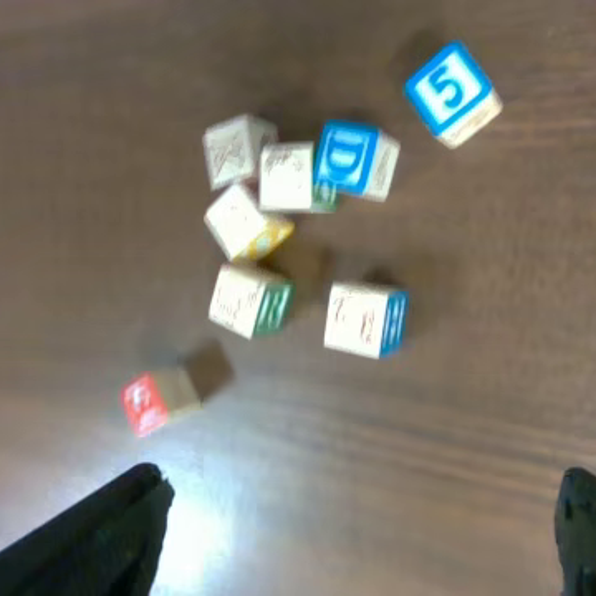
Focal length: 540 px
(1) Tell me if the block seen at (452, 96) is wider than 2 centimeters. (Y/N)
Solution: Y.
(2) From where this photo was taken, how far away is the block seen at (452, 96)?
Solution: Approximately 23.9 centimeters.
